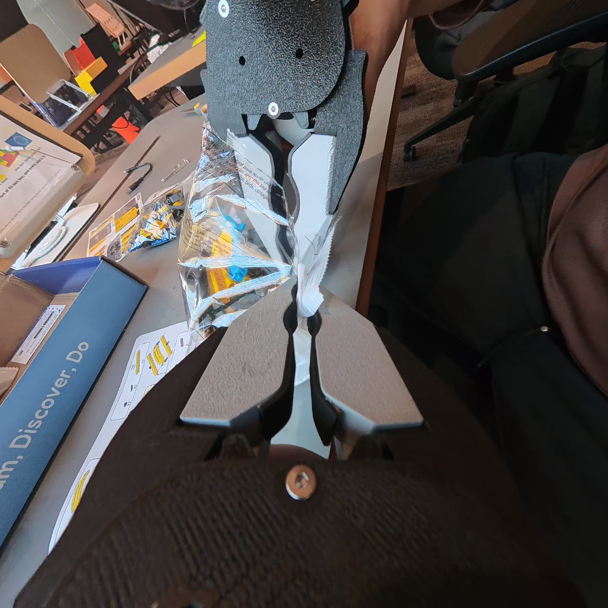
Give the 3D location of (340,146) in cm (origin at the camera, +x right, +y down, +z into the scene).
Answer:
(1.9, -8.3, 13.4)

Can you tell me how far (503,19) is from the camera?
267 millimetres

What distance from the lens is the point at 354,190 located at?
24.4 centimetres

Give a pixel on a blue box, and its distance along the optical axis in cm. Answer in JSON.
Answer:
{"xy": [66, 355], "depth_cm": 23.5}

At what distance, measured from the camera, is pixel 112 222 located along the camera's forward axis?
47.5 cm

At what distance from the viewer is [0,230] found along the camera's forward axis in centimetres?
40.5

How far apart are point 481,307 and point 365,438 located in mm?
259

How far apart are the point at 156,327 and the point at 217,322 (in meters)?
0.132

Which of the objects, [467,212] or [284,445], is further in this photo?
[467,212]

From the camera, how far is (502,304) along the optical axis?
0.792ft

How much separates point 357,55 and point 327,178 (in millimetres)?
51

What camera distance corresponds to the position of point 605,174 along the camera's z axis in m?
0.206

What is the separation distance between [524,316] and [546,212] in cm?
11.3

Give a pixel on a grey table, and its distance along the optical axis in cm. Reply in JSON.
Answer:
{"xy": [166, 141], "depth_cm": 60.2}

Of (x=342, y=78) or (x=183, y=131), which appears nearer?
(x=342, y=78)

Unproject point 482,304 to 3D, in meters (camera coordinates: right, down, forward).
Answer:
(0.180, 0.000, 0.257)

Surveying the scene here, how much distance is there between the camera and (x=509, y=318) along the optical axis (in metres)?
0.237

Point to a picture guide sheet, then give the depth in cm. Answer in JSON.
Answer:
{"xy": [154, 358], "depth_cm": 23.8}

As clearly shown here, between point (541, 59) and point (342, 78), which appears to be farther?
point (541, 59)

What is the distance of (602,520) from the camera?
15.4 cm

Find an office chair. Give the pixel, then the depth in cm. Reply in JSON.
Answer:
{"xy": [513, 49], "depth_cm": 24.6}
